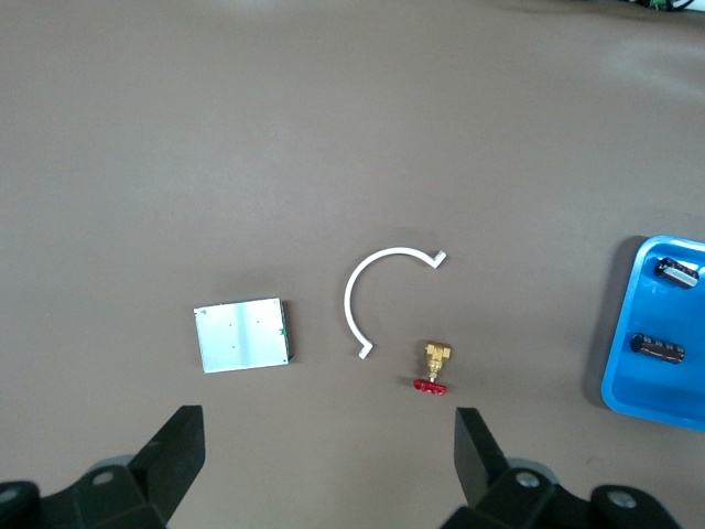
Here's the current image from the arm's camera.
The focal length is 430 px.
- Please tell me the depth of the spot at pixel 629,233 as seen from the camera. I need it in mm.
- About 629 mm from the camera.
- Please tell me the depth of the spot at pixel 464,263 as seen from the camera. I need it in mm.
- About 643 mm from the camera.
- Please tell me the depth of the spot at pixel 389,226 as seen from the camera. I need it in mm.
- About 645 mm from the camera.
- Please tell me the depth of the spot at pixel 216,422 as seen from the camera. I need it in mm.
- About 678 mm from the camera.
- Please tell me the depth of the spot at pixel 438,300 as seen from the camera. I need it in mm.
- About 649 mm from the camera.
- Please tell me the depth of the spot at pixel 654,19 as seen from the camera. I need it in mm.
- About 608 mm from the camera.
